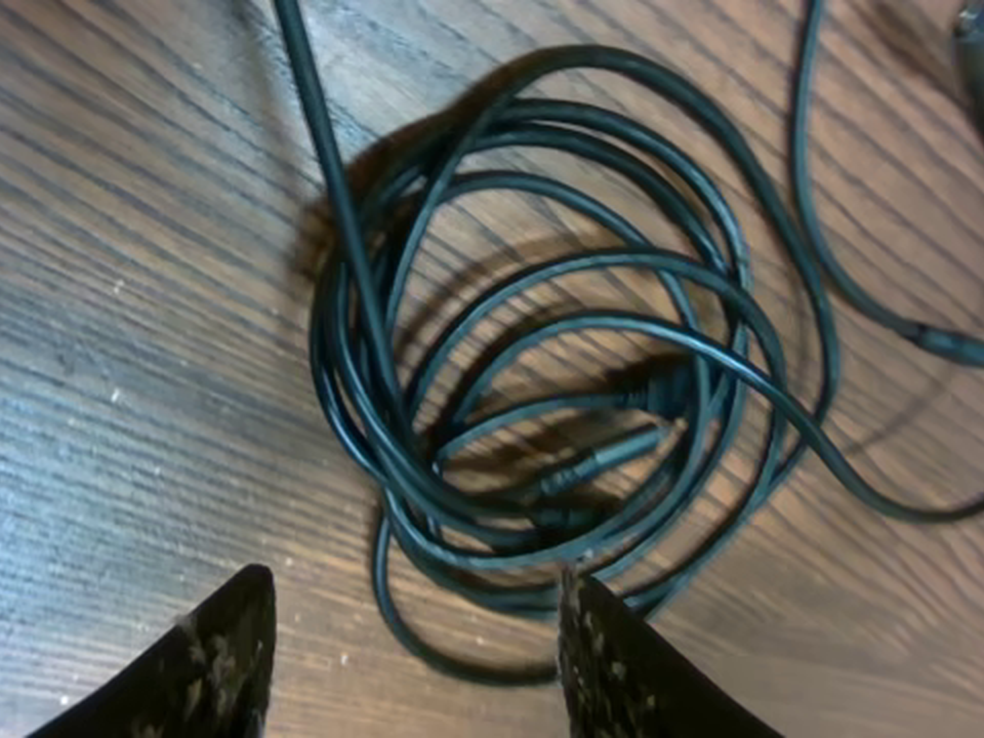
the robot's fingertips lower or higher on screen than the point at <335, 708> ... Higher.
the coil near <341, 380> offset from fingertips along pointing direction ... 6.0 centimeters.
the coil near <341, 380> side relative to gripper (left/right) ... Left.
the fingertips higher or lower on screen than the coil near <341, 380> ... Lower.
